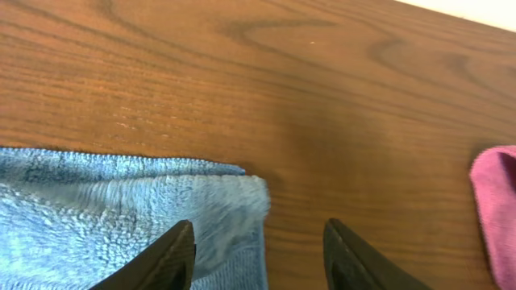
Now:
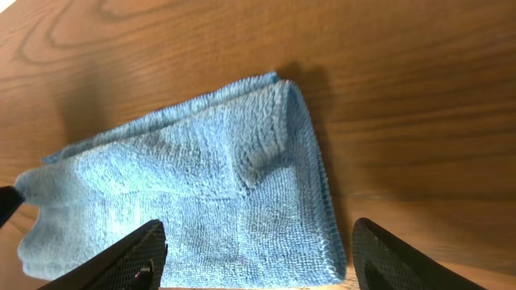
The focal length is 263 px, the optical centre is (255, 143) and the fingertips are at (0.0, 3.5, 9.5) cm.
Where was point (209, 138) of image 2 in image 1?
[156, 206]
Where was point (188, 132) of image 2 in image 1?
[121, 196]
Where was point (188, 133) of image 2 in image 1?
[121, 197]
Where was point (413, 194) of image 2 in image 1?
out of view
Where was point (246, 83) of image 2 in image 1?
[200, 164]
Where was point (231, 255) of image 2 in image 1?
out of view
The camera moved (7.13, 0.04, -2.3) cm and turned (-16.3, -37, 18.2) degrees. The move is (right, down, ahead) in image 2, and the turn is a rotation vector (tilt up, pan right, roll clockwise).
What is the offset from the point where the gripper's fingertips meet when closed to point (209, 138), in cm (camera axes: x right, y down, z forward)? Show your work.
In image 1: (156, 206)
Lens distortion: small
Without the rotation = (156, 206) rotated by (16.3, 37, -18.2) degrees = (343, 128)
Shift in x = 343 - 209 = 134 px
Pixels from centre = 343 - 255 = 88 px
Depth = (focal length · move right - pixels from centre · move ahead) / shift = (263 · 7.13 - 88 · (-2.3)) / 134 = (1875.19 - (-202.4)) / 134 = 2077.59 / 134 = 15.5 cm
Right of the camera = (x - centre x) · depth / focal length = (209 - 255) · 15.5 / 263 = -2.7 cm
Down from the camera = (y - centre y) · depth / focal length = (138 - 143) · 15.5 / 263 = -0.3 cm
From the fingertips = (right, down, depth) - fingertips = (-2.7, -0.3, 15.5) - (0.0, 3.5, 9.5) = (-2.7, -3.8, 6.0) cm
If I closed now, would that point be between the fingertips? no
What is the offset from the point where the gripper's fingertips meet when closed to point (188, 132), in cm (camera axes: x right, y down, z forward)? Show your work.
In image 1: (121, 196)
Lens distortion: small
Without the rotation = (121, 196) rotated by (16.3, 37, -18.2) degrees = (310, 127)
Shift in x = 310 - 188 = 122 px
Pixels from centre = 310 - 255 = 55 px
Depth = (focal length · move right - pixels from centre · move ahead) / shift = (263 · 7.13 - 55 · (-2.3)) / 122 = (1875.19 - (-126.5)) / 122 = 2001.69 / 122 = 16.4 cm
Right of the camera = (x - centre x) · depth / focal length = (188 - 255) · 16.4 / 263 = -4.2 cm
Down from the camera = (y - centre y) · depth / focal length = (132 - 143) · 16.4 / 263 = -0.7 cm
From the fingertips = (right, down, depth) - fingertips = (-4.2, -0.7, 16.4) - (0.0, 3.5, 9.5) = (-4.2, -4.2, 6.9) cm
If I closed now, would that point be between the fingertips? no
